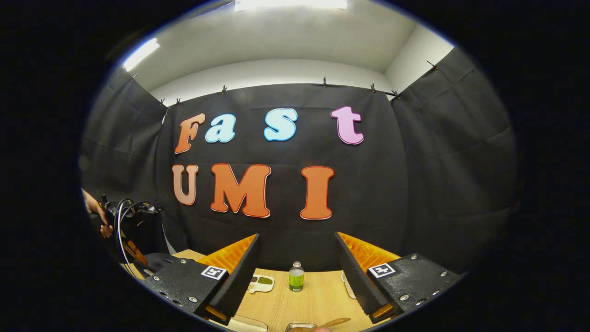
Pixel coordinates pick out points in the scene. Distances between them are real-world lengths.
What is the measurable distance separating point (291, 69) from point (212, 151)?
6.646ft

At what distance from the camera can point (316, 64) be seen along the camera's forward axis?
1873 millimetres

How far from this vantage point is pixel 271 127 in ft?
2.54

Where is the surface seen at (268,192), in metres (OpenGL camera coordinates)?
(-0.140, -0.134, -0.710)

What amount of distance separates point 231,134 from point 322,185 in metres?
0.60

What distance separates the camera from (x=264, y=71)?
1782 mm

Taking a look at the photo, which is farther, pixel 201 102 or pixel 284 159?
pixel 201 102

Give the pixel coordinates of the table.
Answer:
[313, 299]

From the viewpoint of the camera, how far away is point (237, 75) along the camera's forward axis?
1.74 meters

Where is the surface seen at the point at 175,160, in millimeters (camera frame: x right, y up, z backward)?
(-842, 68, -763)

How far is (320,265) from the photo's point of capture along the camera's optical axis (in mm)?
622

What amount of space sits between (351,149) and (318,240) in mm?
557

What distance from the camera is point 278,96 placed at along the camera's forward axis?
82.0cm

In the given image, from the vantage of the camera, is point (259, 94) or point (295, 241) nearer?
point (295, 241)

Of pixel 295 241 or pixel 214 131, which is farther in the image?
pixel 214 131

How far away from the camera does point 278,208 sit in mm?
696

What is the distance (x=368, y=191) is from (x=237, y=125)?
0.85 m

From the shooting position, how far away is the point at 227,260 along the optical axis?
0.08 metres
